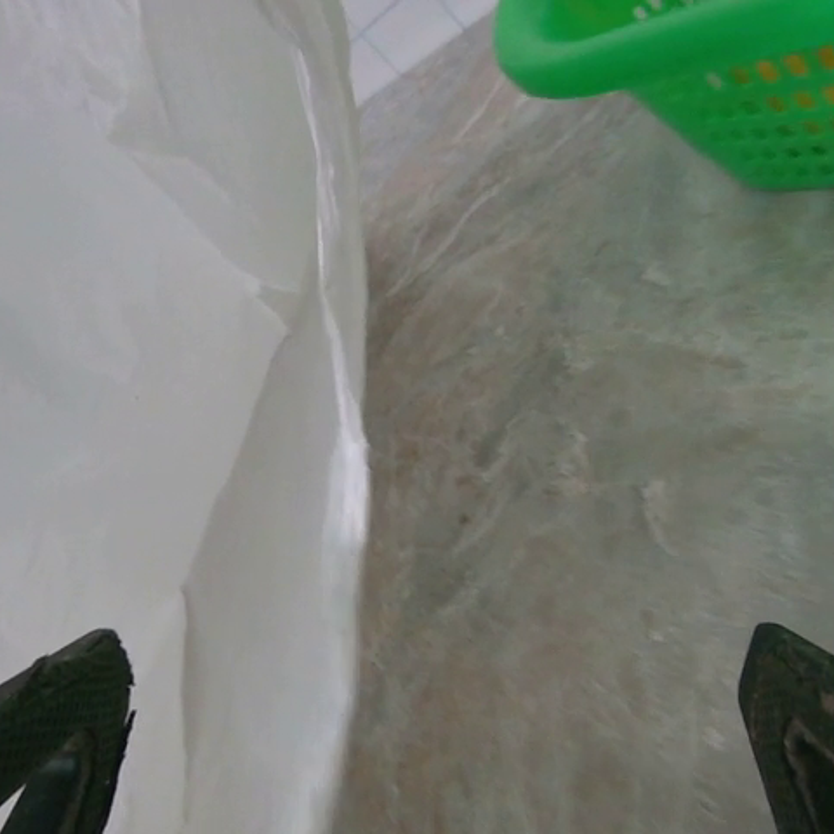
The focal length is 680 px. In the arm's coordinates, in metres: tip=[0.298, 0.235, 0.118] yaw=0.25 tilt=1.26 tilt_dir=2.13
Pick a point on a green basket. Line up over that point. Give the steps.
Green basket: pixel (807, 94)
Going straight down, the gripper lands at: (762, 783)
Offset right in the image ≈ 0.078 m
Offset up in the image ≈ 0.137 m
Image right, in the arm's axes = (cos(yaw), sin(yaw)) = (cos(0.25), sin(0.25)) = (0.969, 0.247)
Image up, in the arm's axes = (-sin(yaw), cos(yaw)) = (-0.247, 0.969)
Move = offset right × image right + offset up × image up = 0.078 × (0.969, 0.247) + 0.137 × (-0.247, 0.969) = (0.042, 0.152) m
Target = tip + move = (0.298, 0.235) + (0.042, 0.152) = (0.340, 0.387) m
Distance to move = √(0.042² + 0.152²) = 0.158 m
Already lined up (within 0.02 m)? 0.158 ≥ 0.02, so no
